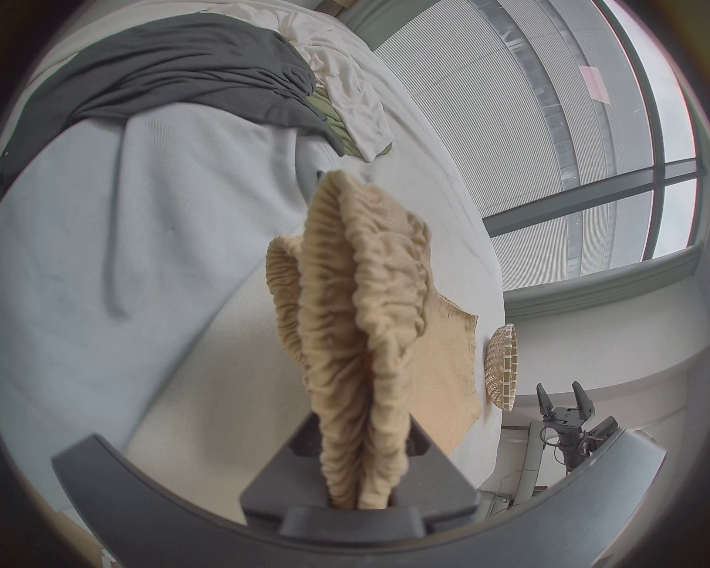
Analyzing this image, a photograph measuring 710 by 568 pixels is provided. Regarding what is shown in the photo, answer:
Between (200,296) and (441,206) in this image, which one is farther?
(441,206)

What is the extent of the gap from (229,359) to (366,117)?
0.34m

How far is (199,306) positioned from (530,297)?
6.649ft

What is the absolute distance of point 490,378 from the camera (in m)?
0.42

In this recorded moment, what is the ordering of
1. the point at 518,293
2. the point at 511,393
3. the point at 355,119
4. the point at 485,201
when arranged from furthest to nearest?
the point at 518,293 → the point at 485,201 → the point at 511,393 → the point at 355,119

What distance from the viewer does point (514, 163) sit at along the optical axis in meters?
0.82

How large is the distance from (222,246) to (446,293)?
1.141 feet

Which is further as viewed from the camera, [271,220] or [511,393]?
[511,393]

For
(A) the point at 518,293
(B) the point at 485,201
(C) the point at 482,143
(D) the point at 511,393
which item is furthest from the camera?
(A) the point at 518,293

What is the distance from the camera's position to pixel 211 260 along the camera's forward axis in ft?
0.31

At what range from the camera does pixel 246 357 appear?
10.8 centimetres

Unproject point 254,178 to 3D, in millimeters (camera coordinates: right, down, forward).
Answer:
(-70, -74, 115)

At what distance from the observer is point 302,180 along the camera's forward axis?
139mm

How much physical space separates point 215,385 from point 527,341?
221.7cm

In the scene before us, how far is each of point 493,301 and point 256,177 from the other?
35.97 inches

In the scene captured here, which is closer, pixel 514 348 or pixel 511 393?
pixel 511 393

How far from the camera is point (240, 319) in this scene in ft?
0.37

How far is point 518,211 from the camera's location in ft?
3.37

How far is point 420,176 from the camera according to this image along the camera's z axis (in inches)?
14.59

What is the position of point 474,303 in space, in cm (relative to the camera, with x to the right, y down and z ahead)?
(32.5, 5.3, 46.5)

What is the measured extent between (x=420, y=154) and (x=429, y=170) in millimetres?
50

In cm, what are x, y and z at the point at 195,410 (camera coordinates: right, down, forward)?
(-9.2, 7.3, 7.8)

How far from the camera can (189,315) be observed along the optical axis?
0.09 m
